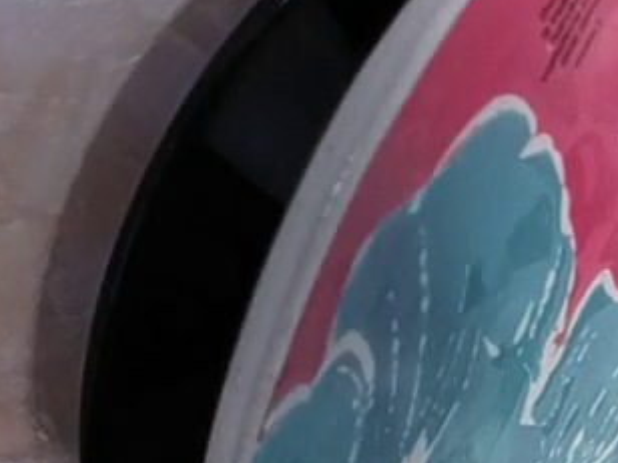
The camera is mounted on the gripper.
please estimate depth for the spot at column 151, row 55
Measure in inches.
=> around 4.1in
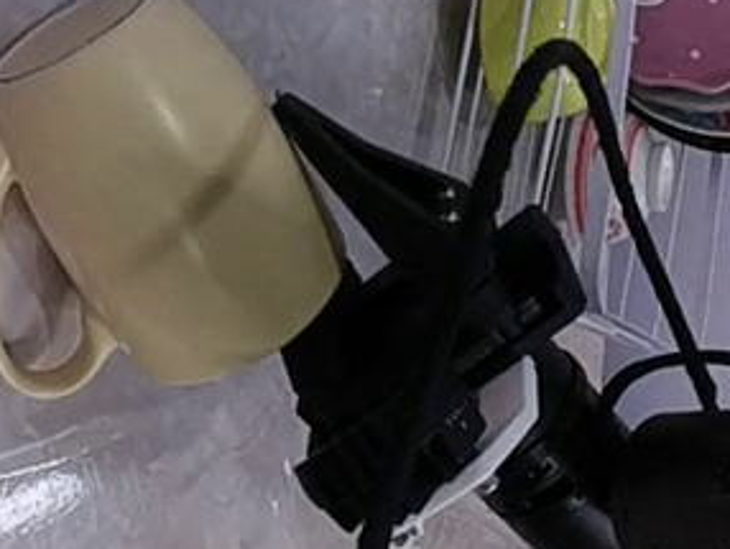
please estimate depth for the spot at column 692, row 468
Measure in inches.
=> around 10.6in
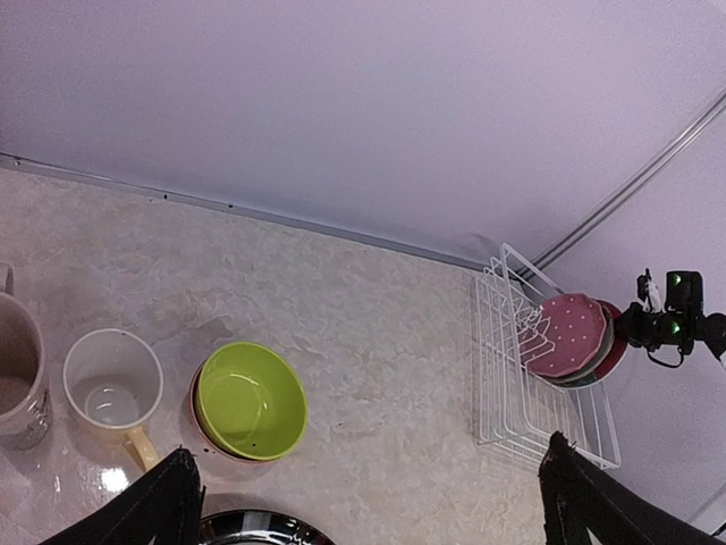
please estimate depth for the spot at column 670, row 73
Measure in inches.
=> around 21.6in
